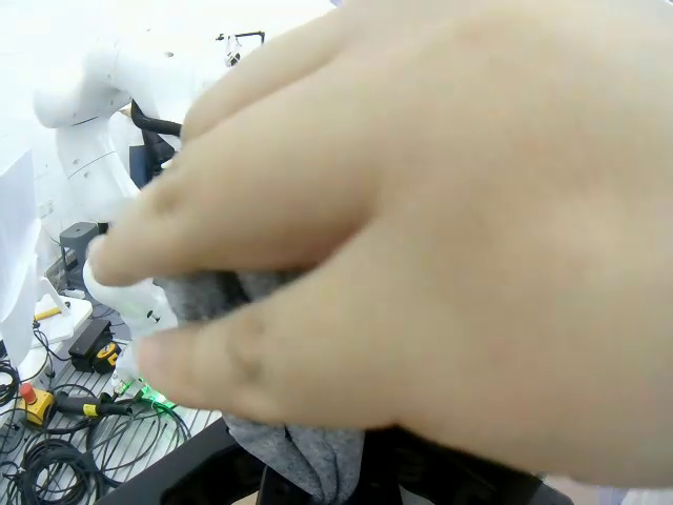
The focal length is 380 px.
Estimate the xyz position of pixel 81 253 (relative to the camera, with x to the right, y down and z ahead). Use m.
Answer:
(-1.837, -0.076, 2.327)

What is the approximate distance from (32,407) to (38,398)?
0.103 ft

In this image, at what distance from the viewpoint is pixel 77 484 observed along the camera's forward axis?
20.47 inches

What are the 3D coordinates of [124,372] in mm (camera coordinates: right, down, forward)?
(-472, 243, 738)

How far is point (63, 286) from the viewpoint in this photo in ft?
7.64

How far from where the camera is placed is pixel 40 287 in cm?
80.1

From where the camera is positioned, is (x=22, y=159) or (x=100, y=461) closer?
(x=100, y=461)

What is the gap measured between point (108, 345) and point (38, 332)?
228 millimetres

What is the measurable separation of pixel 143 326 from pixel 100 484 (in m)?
0.33

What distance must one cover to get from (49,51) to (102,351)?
252.5cm

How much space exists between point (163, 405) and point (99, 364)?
0.24 m

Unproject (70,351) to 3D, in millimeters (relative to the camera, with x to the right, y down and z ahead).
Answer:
(-667, 222, 780)

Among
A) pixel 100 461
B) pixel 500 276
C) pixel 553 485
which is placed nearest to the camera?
pixel 500 276

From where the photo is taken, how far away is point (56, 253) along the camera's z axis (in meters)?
2.48

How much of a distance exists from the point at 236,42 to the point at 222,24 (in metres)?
0.94

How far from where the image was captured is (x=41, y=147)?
2.16 metres

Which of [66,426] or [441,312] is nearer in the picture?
[441,312]

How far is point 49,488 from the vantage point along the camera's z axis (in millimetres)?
501

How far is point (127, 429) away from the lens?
675mm

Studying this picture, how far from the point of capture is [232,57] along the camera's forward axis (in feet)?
7.08

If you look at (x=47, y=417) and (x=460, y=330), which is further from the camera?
(x=47, y=417)

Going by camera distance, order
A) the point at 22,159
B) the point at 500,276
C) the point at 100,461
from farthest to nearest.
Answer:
the point at 22,159 → the point at 100,461 → the point at 500,276

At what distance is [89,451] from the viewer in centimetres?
59.6
